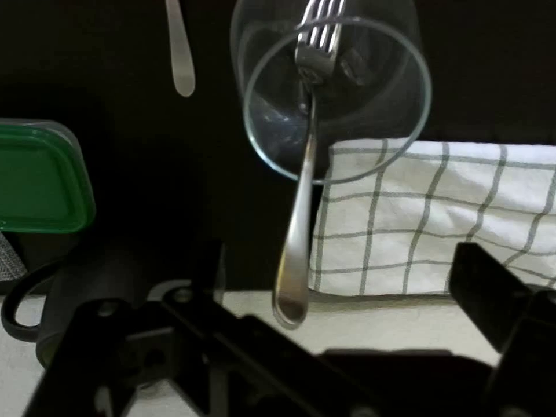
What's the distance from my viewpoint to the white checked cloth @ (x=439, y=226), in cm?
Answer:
33.1 cm
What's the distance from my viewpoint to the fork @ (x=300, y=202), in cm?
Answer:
17.4 cm
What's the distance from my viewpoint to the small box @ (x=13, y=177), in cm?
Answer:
27.2 cm
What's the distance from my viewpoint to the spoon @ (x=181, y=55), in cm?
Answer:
25.3 cm
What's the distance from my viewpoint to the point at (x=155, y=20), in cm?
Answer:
24.0 cm
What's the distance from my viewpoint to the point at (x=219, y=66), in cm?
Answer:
26.0 cm
